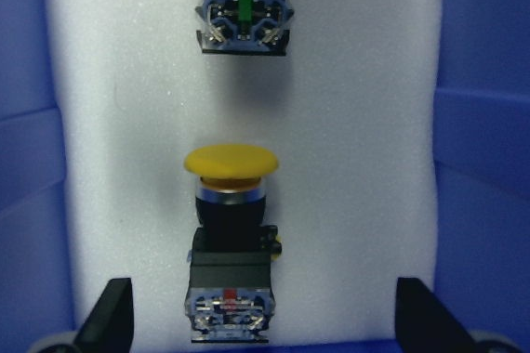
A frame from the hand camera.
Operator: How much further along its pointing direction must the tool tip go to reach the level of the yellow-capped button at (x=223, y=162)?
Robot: Close to 24 millimeters.
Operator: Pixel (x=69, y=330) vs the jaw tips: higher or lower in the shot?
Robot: Pixel (x=69, y=330) is lower in the shot.
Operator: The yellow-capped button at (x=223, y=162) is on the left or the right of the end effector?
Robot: Left, judging by the image.
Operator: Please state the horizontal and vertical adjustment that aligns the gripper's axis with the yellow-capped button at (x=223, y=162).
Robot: Shift 17 millimeters left and 43 millimeters up.
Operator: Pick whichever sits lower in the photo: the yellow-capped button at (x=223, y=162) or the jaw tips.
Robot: In the photo, the jaw tips appear lower than the yellow-capped button at (x=223, y=162).
